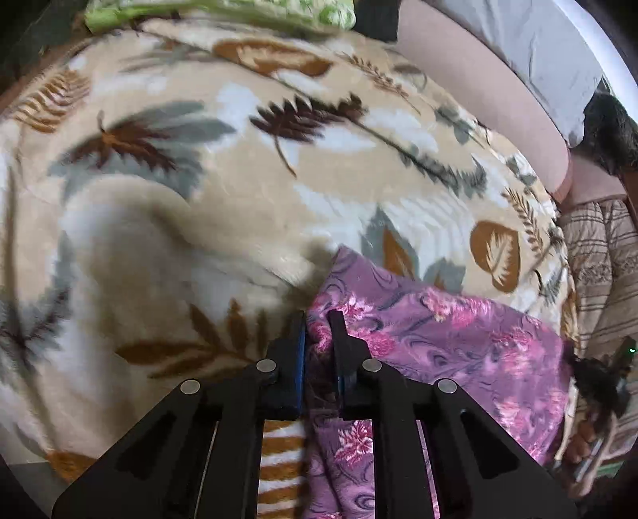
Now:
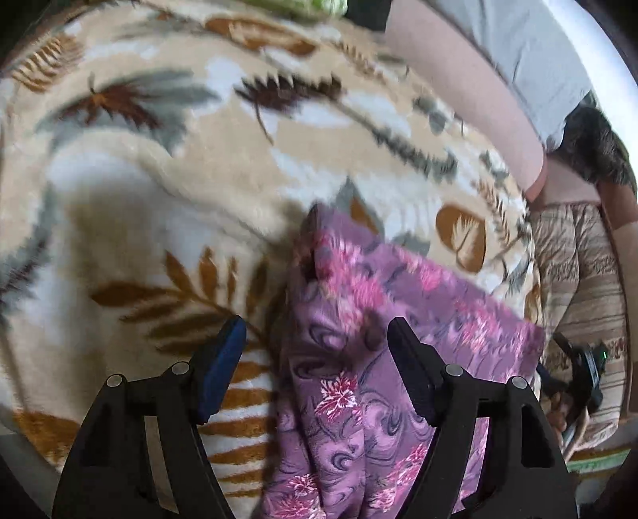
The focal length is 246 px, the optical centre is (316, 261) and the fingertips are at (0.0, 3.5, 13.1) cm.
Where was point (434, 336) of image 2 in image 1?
[467, 372]
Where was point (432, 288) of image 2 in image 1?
[464, 325]
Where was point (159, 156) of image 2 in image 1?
[175, 201]
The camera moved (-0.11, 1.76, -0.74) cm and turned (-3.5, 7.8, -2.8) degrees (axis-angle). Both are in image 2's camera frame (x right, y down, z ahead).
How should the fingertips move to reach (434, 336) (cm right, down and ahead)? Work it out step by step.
In image 1: (467, 372)
Lens distortion: too large to triangulate
Depth by eye ≈ 16.3 cm
Right of the camera ≈ 8.9 cm
Down from the camera ≈ 5.6 cm
From the fingertips = (right, down, depth) - fingertips = (8.9, 5.6, 16.3) - (0.0, 3.5, 13.1) = (8.9, 2.1, 3.2) cm
Between the fingers? no
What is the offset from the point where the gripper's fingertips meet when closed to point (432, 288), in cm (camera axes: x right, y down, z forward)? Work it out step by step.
In image 1: (464, 325)
Lens distortion: too large to triangulate
Depth by eye ≈ 17.2 cm
Right of the camera ≈ 8.9 cm
Down from the camera ≈ 2.0 cm
From the fingertips = (right, down, depth) - fingertips = (8.9, 2.0, 17.2) - (0.0, 3.5, 13.1) = (8.9, -1.5, 4.1) cm
Between the fingers? no
